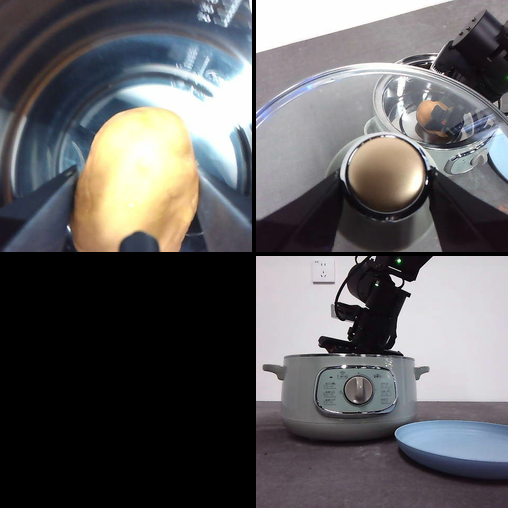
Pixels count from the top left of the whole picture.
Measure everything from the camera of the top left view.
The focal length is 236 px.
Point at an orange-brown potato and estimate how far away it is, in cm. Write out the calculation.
Pixel: (137, 136)
Opposite edges: (135, 109), (135, 232)
Apparent size = 232 − 109 = 123 px
Physical size ≈ 5.4 cm
Depth = focal length × physical size / apparent size = 236 × 5.4 / 123 = 10.4 cm
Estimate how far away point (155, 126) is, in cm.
10.5
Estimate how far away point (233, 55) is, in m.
0.145
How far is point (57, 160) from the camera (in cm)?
16.2
